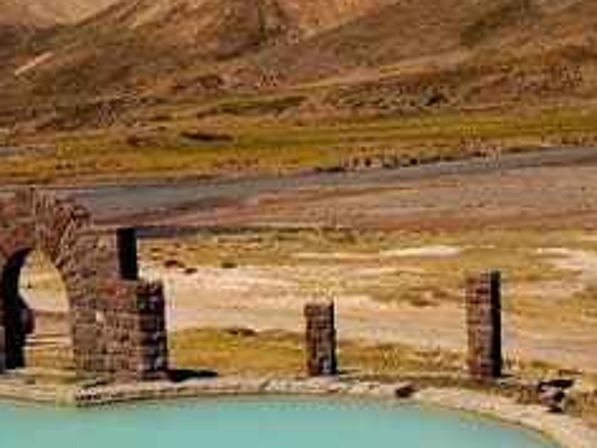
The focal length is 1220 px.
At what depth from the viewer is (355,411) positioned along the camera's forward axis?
65.2 ft

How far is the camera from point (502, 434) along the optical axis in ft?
59.4

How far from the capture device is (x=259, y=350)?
28357 mm

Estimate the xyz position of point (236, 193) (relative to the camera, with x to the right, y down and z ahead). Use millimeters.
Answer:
(-3581, -1747, 72634)

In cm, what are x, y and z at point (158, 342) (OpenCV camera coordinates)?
(-256, 220, 2266)

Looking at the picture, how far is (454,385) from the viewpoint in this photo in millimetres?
21299

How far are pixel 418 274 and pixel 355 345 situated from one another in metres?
11.0

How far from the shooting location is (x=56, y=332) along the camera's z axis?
3362 cm

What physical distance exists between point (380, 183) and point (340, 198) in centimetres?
658

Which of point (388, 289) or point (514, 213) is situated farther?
point (514, 213)

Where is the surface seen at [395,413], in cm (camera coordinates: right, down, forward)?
(157, 307, 1953)

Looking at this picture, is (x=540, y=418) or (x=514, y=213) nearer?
(x=540, y=418)

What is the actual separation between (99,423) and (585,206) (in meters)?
39.5

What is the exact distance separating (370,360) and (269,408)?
6.55m

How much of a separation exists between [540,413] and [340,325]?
14262 mm

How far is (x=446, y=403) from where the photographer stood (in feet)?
64.4

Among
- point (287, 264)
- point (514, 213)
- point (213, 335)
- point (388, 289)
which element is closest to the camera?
point (213, 335)

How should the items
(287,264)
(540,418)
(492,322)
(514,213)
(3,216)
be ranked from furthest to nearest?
(514,213) > (287,264) > (3,216) > (492,322) > (540,418)

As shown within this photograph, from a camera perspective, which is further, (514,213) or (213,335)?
(514,213)

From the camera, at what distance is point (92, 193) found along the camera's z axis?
77407 millimetres

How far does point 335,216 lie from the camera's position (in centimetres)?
5871

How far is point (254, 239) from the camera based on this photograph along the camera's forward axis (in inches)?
2038

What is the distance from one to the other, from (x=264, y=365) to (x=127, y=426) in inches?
260
